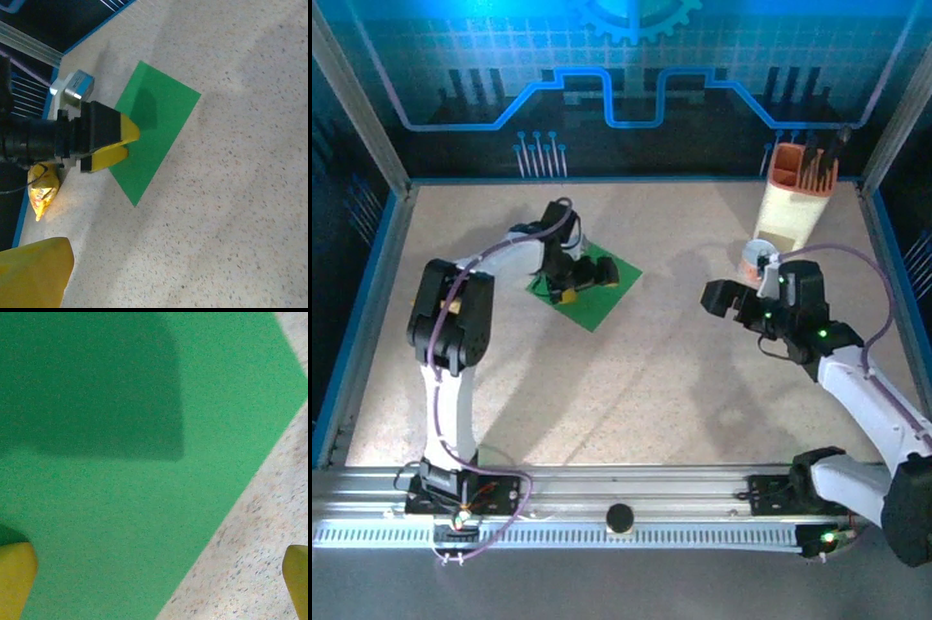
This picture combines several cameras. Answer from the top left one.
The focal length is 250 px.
**Estimate how much forward motion is left before the fingertips draw level with the small blue-and-white box at 72,86. Report lengths in metres. Answer in a sentence.**
Along the tool axis, the small blue-and-white box at 72,86 sits beyond the tool tip by 0.270 metres.

**How far do the fingertips need to slide left or right to match up with the paper at 158,126 (metres)? Answer in a sentence.**
Measured sideways from the fingers, the position of the paper at 158,126 is 0.053 metres to the left.

**Along the line the hand is pointing, how far ahead of the fingertips does the paper at 158,126 lie (metres)? Answer in a sentence.**
Counting only the direction the gripper points, the paper at 158,126 is ahead of the jaw tips by 0.292 metres.

**Would you say the small blue-and-white box at 72,86 is left or right of the gripper? Answer in a sentence.**
In the photo, the small blue-and-white box at 72,86 is found to the left of the gripper.

**Vertical misalignment, gripper frame, to the small blue-and-white box at 72,86: how much and which way (metres)? Answer in a sentence.**
In the wrist view, the vertical jog that puts the tool tip in line with the small blue-and-white box at 72,86 is 0.008 metres up.

